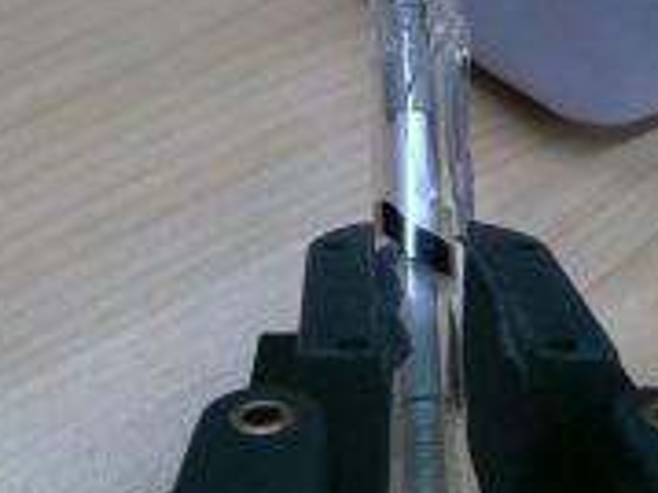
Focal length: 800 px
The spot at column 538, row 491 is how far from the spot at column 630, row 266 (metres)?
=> Around 0.101 metres
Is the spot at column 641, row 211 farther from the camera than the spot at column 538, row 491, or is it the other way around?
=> The spot at column 641, row 211
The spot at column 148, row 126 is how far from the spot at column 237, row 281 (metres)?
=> Around 0.049 metres
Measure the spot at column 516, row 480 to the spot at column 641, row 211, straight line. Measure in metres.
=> Around 0.115 metres
